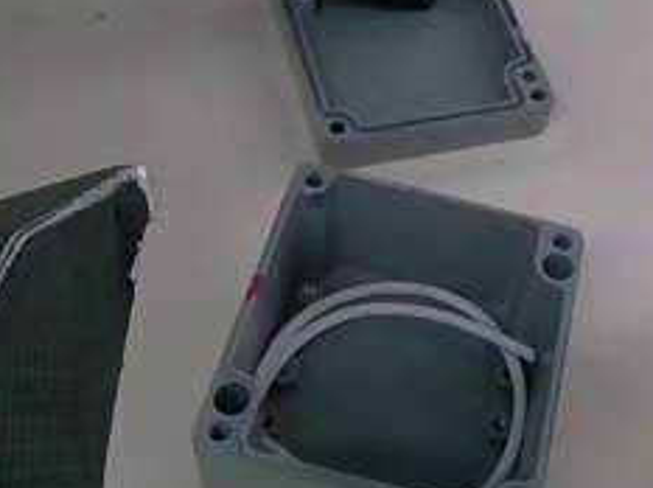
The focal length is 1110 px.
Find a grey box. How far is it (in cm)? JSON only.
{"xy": [388, 413], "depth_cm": 26.4}
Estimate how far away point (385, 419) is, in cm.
26.4
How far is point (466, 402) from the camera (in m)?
0.268
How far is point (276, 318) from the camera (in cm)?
25.2
